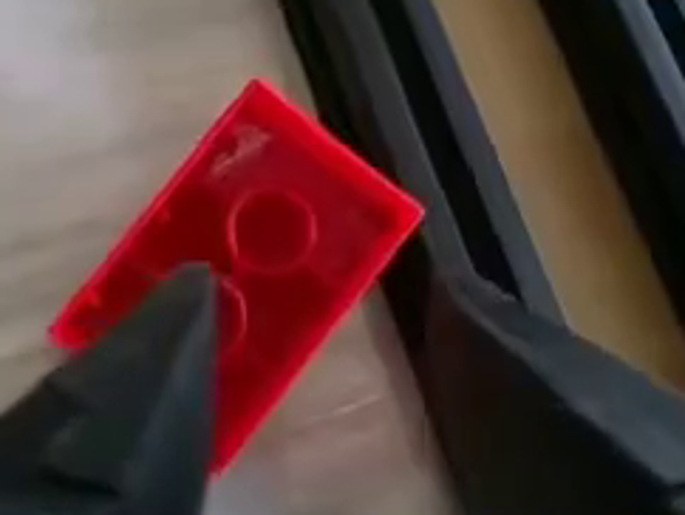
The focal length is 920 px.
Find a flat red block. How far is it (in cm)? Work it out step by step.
Pixel: (239, 258)
Edges: (150, 205), (321, 344)
Span in pixels = √((321 − 150)² + (344 − 205)²) = 220 px
Physical span ≈ 3.1 cm
Depth = focal length × physical span / span in pixels = 920 × 3.1 / 220 = 13.0 cm
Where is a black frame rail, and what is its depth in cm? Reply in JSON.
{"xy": [386, 12], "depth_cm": 17.4}
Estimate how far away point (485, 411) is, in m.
0.096
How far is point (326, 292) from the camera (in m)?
0.129
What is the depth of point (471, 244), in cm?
16.2
